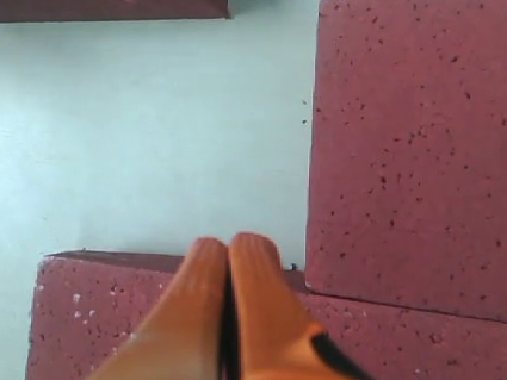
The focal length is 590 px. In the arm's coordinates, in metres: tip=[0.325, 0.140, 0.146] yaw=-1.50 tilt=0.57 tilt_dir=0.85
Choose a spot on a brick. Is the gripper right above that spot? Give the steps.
Brick: at (464, 172)
Where the gripper would land: (346, 220)
Error right in the image ≈ 0.041 m
Error up in the image ≈ 0.020 m
Image right, in the arm's axes = (cos(yaw), sin(yaw)) = (cos(-1.50), sin(-1.50)) = (0.071, -0.997)
Image up, in the arm's axes = (-sin(yaw), cos(yaw)) = (0.997, 0.071)
Move = error right × image right + error up × image up = 0.041 × (0.071, -0.997) + 0.020 × (0.997, 0.071) = (0.023, -0.039) m
Goal = tip + move = (0.325, 0.140) + (0.023, -0.039) = (0.348, 0.101) m
Length of the move = √(0.023² + (-0.039)²) = 0.045 m
Lined up (within 0.02 m)? 0.045 ≥ 0.02, so no
